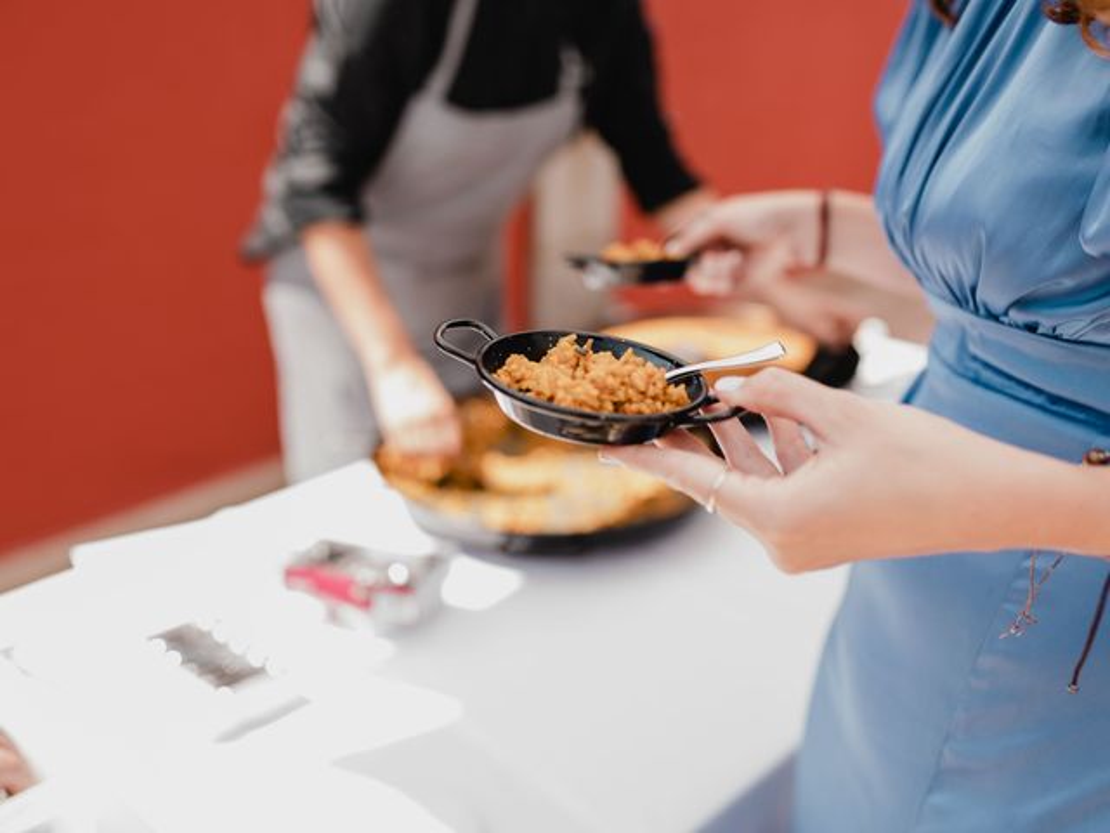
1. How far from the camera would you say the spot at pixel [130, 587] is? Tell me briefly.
The camera is 105.0 centimetres from the spot at pixel [130, 587].
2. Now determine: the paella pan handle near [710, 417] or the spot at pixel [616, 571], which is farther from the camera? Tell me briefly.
My answer is the spot at pixel [616, 571].
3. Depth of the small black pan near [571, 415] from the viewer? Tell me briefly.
About 75.6 centimetres.
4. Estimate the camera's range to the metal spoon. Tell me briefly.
79.3 centimetres.
